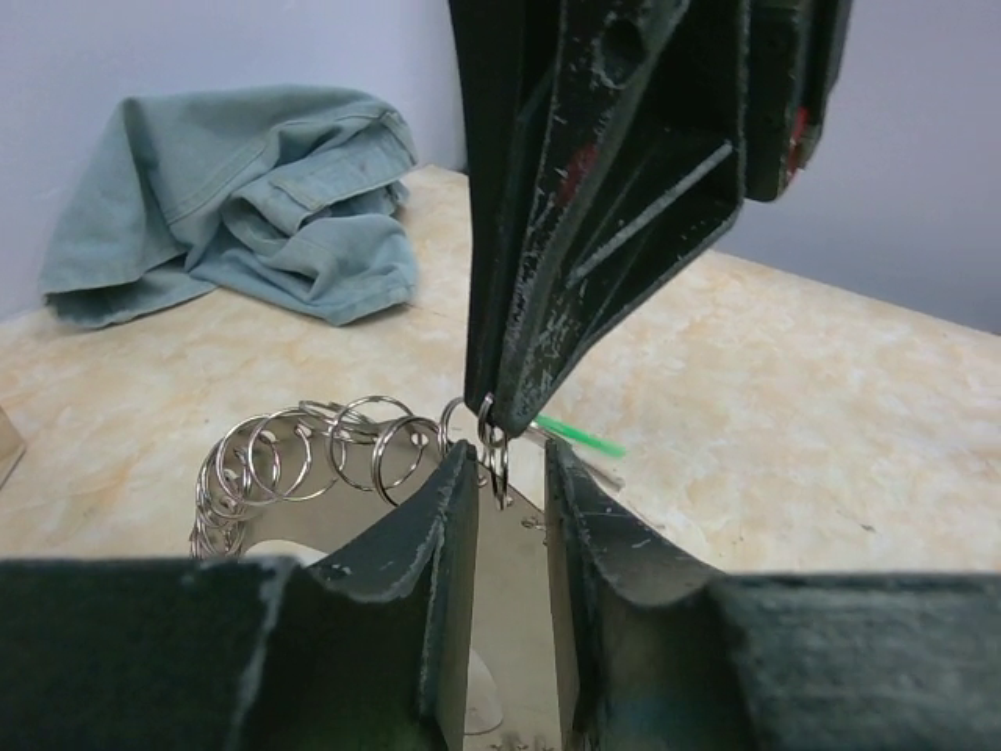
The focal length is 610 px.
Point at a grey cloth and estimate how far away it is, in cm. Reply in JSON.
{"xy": [261, 194], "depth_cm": 53.2}
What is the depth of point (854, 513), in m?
0.352
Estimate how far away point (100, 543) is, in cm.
32.8
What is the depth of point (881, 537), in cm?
33.9
